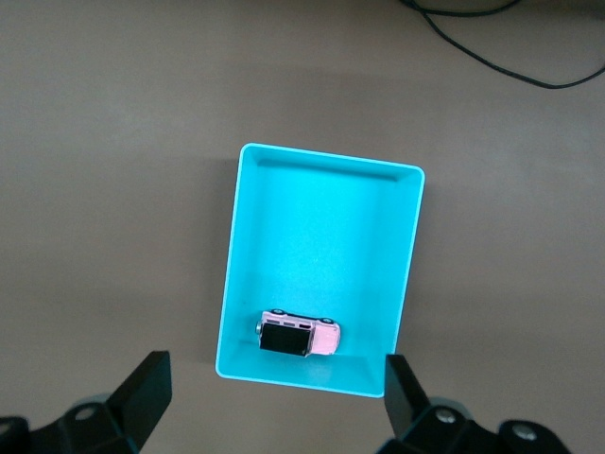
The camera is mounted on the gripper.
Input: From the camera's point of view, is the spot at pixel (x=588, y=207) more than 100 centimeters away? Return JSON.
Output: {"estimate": false}
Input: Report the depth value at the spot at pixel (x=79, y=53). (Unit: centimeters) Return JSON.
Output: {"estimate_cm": 55.3}
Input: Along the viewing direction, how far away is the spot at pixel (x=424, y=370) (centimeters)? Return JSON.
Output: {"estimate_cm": 59.8}
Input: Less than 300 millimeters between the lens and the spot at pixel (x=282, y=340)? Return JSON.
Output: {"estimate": false}
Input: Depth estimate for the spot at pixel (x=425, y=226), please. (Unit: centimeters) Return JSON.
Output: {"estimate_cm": 57.5}
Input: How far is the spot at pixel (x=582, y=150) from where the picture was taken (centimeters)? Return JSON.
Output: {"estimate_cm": 56.2}
